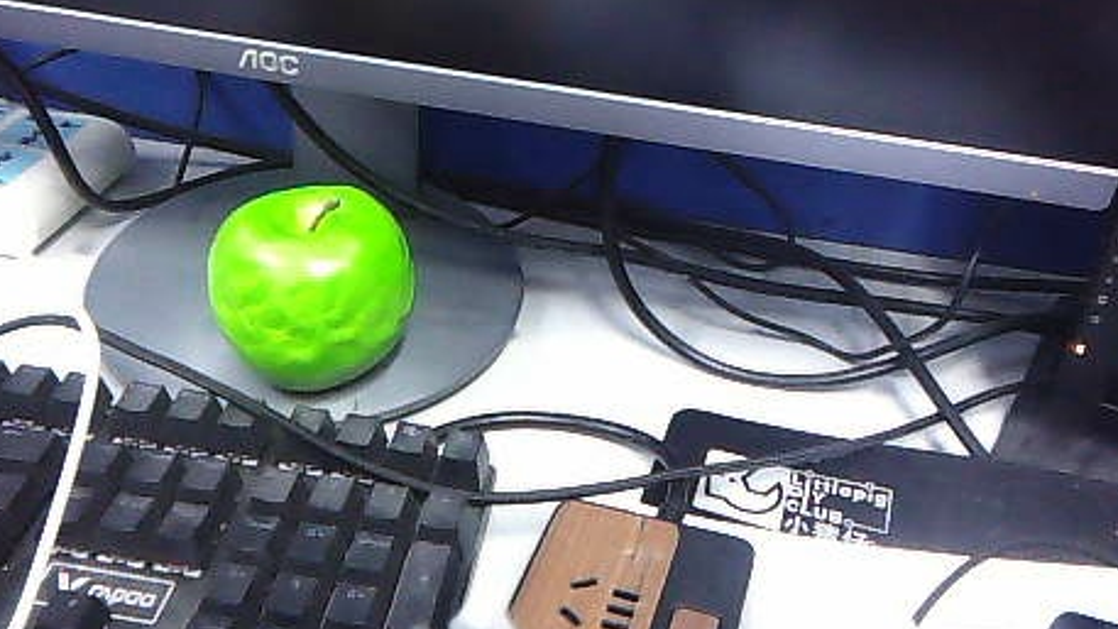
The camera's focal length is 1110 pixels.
- Hey, can you tell me if the green apple is wider than 0.03 meters?
= yes
- what sideways direction should the keyboard at pixel (233, 581) move in to be centred in the image horizontally?
= right
- If the robot picked up the green apple and carried it over to the keyboard at pixel (233, 581), would it move up or down in the image?
= down
